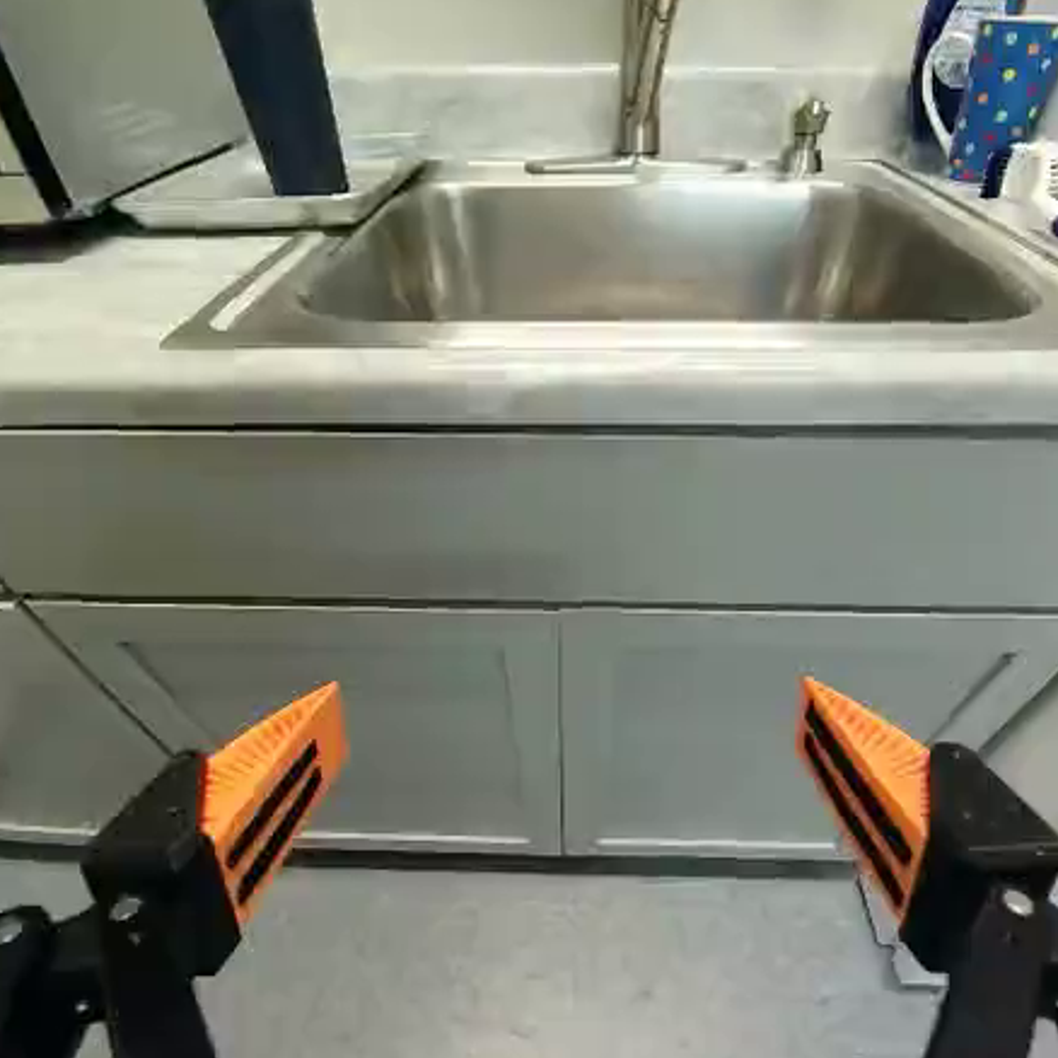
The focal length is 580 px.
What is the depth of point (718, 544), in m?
0.406
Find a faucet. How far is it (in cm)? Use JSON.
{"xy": [648, 49], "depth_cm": 57.2}
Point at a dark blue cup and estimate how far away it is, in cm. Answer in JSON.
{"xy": [276, 76], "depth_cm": 47.1}
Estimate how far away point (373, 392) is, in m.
0.328
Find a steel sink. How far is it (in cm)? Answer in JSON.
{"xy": [663, 252], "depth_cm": 69.0}
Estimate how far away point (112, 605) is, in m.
0.467
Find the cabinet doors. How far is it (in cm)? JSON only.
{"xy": [423, 728], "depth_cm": 62.4}
